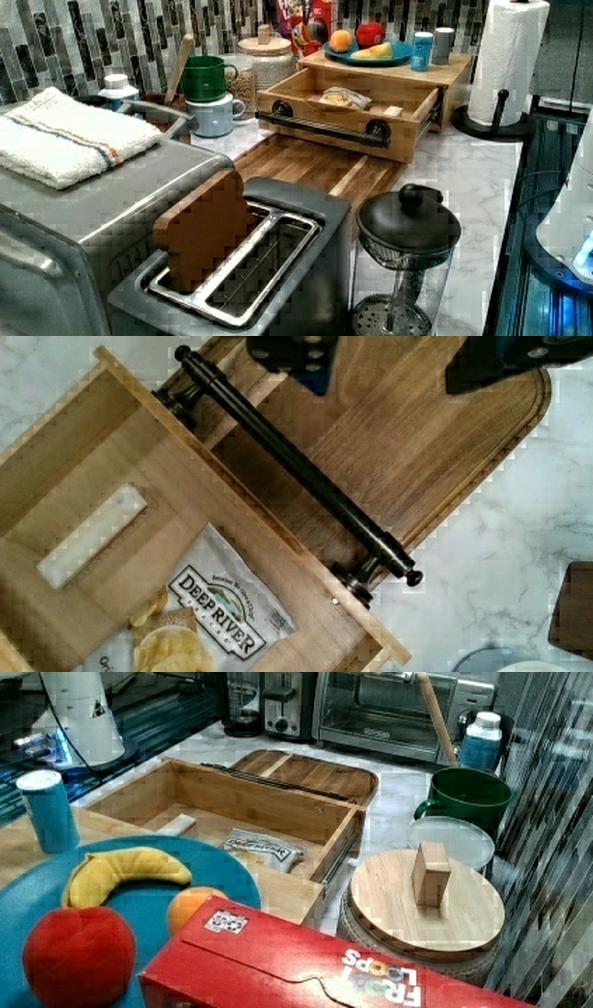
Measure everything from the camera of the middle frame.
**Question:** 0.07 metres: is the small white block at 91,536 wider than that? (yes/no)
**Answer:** No

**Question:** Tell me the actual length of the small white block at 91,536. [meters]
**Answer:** 0.113 metres

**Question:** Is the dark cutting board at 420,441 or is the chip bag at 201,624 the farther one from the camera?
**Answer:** The dark cutting board

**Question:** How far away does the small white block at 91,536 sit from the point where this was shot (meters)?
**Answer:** 0.396 metres

